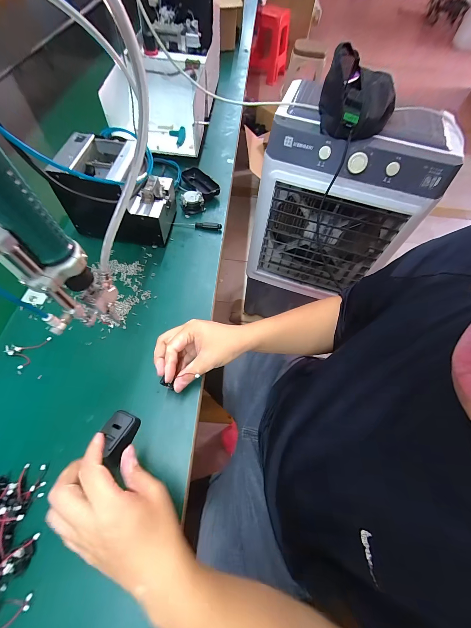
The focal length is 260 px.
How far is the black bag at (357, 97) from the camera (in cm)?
54.5
